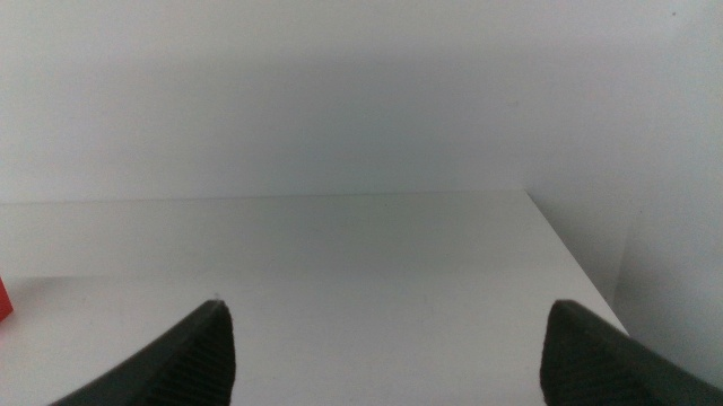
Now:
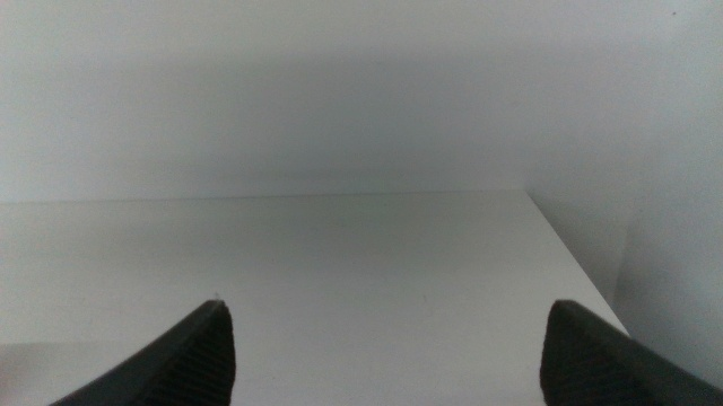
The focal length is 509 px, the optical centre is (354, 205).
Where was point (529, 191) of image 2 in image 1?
[529, 191]
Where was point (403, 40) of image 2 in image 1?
[404, 40]
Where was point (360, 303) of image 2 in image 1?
[360, 304]
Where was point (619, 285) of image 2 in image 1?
[619, 286]
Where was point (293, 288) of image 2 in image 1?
[293, 288]
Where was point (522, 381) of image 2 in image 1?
[521, 382]
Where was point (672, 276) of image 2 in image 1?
[672, 277]
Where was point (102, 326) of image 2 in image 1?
[103, 326]
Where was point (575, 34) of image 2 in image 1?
[575, 35]
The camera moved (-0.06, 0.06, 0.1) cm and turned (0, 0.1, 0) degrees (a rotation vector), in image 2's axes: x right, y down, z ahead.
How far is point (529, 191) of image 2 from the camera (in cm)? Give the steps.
In image 1: (529, 191)
Lens distortion: small
Without the rotation = (529, 191) rotated by (0, -0.1, 0) degrees = (528, 191)
Shift in x = 528 - 529 = -1 px, too small to triangulate
Estimated depth ≈ 65.9 cm
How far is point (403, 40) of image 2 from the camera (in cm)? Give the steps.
In image 1: (404, 40)
Lens distortion: small
Without the rotation = (404, 40) rotated by (0, -0.1, 0) degrees = (403, 40)
Shift in x = 403 - 403 = 0 px, too small to triangulate
Estimated depth ≈ 57.7 cm
